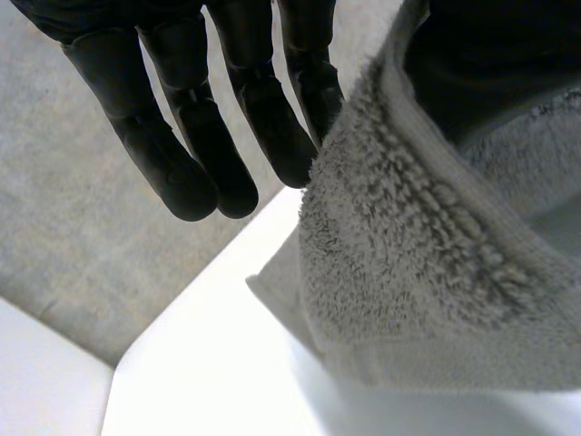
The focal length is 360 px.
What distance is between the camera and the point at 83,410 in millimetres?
454

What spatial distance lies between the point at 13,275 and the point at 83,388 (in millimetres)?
197

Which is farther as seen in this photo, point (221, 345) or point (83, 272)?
point (83, 272)

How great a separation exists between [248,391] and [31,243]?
426 millimetres

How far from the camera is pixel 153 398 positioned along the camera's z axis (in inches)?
16.05

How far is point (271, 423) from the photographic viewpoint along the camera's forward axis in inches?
10.09

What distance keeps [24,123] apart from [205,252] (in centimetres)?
31.9

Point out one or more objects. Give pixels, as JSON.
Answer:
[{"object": "towel", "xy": [408, 263]}]

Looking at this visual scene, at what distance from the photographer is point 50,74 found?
49.2 centimetres

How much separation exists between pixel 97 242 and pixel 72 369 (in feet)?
0.604

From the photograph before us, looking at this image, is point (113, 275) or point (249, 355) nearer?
point (249, 355)

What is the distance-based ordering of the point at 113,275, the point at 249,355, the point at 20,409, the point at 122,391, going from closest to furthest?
the point at 249,355, the point at 20,409, the point at 122,391, the point at 113,275

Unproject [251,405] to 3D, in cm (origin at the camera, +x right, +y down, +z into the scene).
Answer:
(-3.2, 14.9, 28.5)

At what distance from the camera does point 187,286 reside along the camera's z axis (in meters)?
0.610

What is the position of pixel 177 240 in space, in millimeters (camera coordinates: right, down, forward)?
(-190, 32, 594)

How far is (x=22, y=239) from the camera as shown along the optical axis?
0.516 m

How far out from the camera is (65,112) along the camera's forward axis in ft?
1.661

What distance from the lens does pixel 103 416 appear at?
0.468 m
